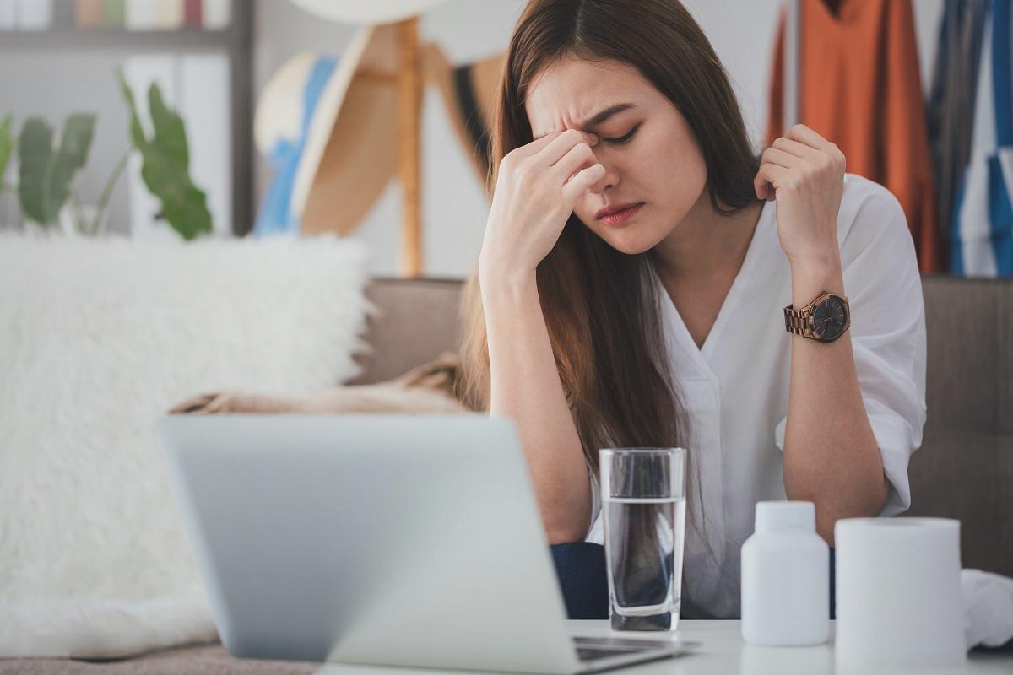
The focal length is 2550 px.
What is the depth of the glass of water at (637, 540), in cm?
188.3
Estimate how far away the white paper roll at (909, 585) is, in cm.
172.0
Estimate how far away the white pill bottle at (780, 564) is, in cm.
180.2
